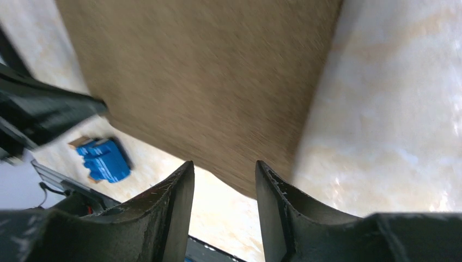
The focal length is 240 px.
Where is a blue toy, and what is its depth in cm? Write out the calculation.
Position in the image: (104, 162)
Edge pixels: (89, 168), (120, 151)
Apparent span = √((120 − 89)² + (168 − 151)²) = 35 px
Actual span ≈ 4.5 cm
Depth = focal length × actual span / apparent span = 240 × 4.5 / 35 = 30.9 cm
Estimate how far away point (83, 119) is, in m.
0.267
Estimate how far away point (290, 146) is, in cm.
16.9
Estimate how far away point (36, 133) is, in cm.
24.6
